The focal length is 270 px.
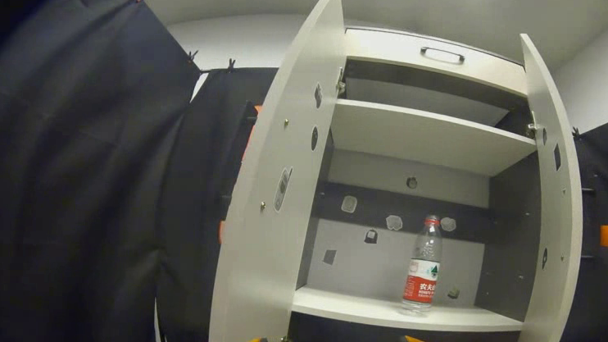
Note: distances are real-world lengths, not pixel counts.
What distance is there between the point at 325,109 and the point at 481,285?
65.9 centimetres

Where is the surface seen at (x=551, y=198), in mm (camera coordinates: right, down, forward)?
(468, 33, 334)

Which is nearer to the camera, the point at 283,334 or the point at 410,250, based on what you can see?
the point at 283,334

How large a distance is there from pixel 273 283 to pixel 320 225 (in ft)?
1.439

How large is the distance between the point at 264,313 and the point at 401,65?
621 millimetres

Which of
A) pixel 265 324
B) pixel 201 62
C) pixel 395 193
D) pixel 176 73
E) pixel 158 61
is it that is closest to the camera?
pixel 265 324

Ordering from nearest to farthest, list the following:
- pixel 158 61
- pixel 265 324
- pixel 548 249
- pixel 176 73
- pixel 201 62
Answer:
pixel 265 324
pixel 548 249
pixel 158 61
pixel 176 73
pixel 201 62

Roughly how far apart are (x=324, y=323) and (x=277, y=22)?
190.8 centimetres

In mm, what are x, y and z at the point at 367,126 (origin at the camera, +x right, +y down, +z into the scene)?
(146, -122, 600)

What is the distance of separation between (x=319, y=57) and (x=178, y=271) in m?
0.909

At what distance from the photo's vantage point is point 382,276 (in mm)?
630

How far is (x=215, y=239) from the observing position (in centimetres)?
88.3

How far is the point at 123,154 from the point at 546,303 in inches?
45.85

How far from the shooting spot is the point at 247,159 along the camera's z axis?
0.217 meters

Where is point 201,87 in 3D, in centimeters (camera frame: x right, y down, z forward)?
(-50.4, -47.7, 115.9)

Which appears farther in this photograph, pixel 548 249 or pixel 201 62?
pixel 201 62

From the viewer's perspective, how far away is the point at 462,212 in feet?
2.126

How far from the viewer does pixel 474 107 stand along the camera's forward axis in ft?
1.965

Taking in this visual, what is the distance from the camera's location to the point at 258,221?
0.231m

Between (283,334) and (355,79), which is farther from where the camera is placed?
(355,79)

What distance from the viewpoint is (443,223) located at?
64.8cm

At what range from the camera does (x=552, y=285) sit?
0.253 m

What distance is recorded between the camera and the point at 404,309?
409 mm
